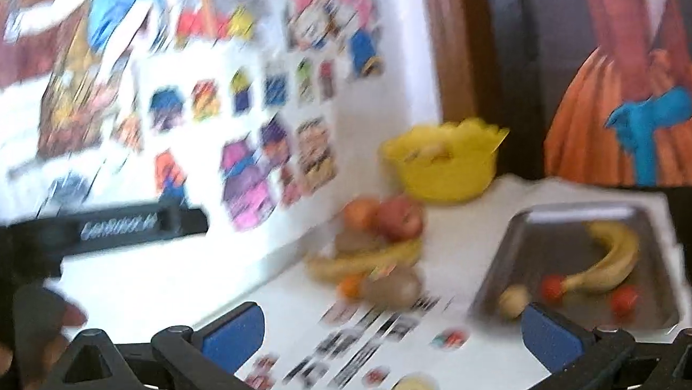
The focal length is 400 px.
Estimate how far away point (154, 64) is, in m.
0.349
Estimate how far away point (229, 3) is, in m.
0.425
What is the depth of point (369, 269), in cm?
46.9
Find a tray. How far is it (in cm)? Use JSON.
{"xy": [546, 240], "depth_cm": 51.4}
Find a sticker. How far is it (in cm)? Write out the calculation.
Pixel: (318, 165)
Opposite edges: (309, 120), (322, 185)
Apparent span = √((322 − 309)² + (185 − 120)²) = 66 px
Physical span ≈ 10.0 cm
Distance from the camera = focal length × physical span ÷ apparent span = 400 × 10.0 ÷ 66 = 60.6 cm
